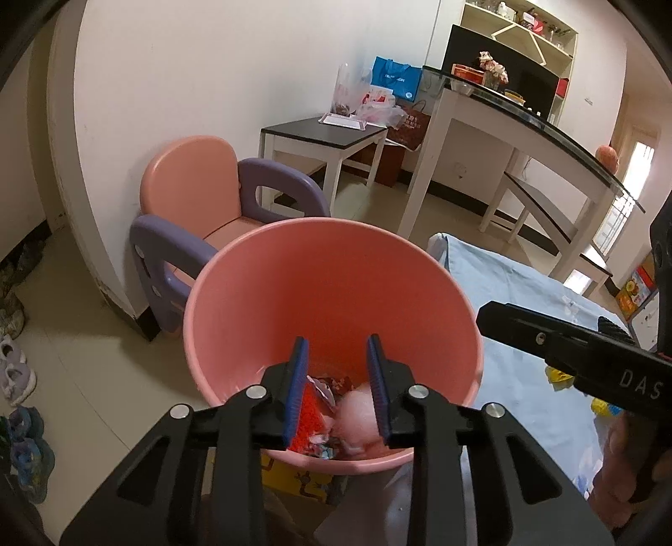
For this image, determine the depth of point (327,303). Point (327,303) sits about 293 millimeters away.
For this image, is point (383,298) less than 500 millimeters away from the camera? (yes/no) Yes.
Which sits in front relative to the camera, point (316,476) or point (154,384)? Point (316,476), I think.
Let me know whether point (384,365) is farther from the camera than 170 millimeters. (yes/no) No.
